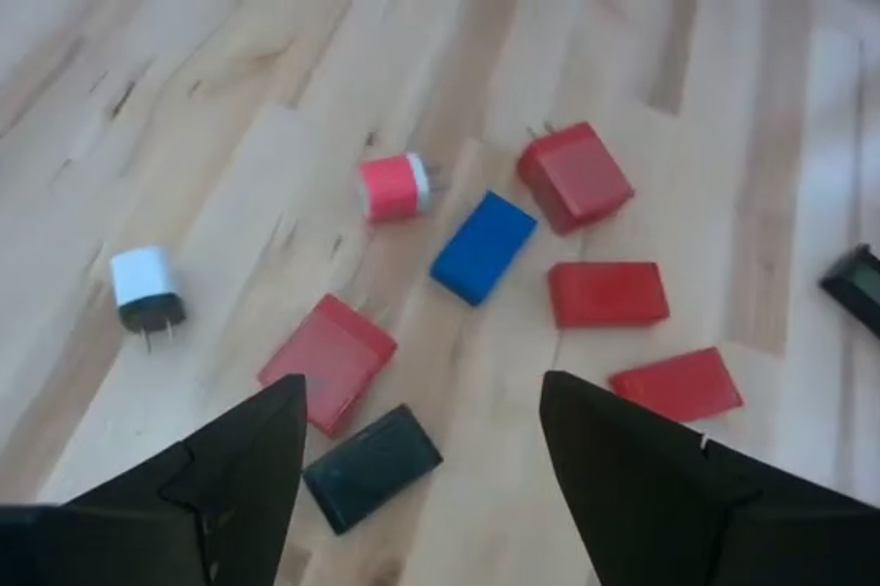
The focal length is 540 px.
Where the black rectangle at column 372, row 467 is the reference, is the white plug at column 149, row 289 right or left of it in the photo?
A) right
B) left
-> B
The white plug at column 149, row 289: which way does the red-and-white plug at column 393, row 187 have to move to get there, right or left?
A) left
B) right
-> A
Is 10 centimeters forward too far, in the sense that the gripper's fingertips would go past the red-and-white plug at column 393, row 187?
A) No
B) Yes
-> A
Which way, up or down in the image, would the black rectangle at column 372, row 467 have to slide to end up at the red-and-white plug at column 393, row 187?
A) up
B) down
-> A
